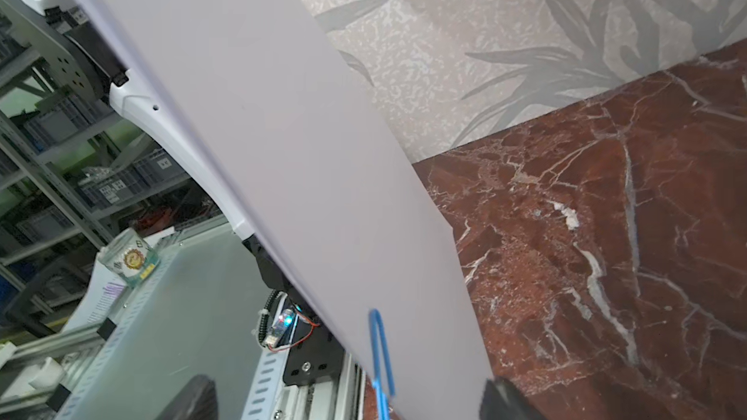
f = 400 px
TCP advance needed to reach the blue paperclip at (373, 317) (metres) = 0.04
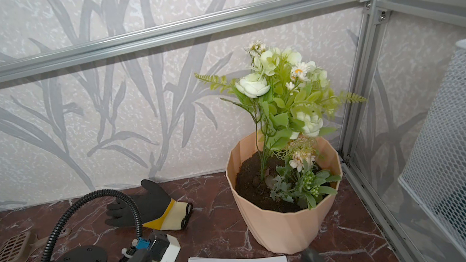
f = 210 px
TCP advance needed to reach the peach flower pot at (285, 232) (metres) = 0.18
